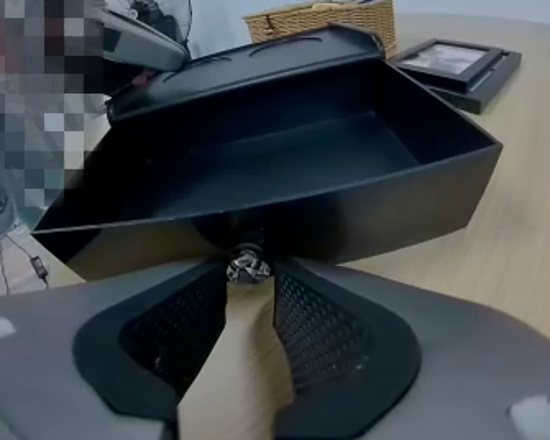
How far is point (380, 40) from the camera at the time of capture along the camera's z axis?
0.498ft

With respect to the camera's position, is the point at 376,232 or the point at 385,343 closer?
the point at 385,343

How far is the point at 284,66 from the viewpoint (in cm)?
17.0

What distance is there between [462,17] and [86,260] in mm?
891

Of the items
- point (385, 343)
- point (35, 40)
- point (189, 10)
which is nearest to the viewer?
point (385, 343)

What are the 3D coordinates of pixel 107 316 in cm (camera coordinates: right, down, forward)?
(-4.3, 2.8, 6.0)

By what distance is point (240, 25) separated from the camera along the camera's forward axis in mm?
1244

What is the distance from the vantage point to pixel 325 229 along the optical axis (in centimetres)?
12.5

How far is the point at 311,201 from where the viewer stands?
4.41 inches

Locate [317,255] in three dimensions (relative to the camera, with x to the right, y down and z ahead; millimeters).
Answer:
(23, 19, 139)

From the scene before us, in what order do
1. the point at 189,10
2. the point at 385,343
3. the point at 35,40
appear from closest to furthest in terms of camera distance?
1. the point at 385,343
2. the point at 35,40
3. the point at 189,10

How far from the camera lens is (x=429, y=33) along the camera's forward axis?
14.50 inches

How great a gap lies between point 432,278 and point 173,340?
11.8 centimetres

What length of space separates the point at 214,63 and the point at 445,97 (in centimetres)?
25.0

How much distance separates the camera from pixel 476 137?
3.92 inches

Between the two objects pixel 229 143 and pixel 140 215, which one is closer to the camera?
pixel 140 215

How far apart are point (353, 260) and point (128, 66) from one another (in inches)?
9.55

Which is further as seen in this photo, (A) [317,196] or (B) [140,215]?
(B) [140,215]

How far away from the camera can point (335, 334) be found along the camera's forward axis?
78mm

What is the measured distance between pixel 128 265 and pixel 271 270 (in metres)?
0.087

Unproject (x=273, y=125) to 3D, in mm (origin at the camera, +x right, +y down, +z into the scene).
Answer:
(-1, -79, 199)

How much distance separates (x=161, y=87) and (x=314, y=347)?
9.19 inches

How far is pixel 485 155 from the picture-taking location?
0.092 metres
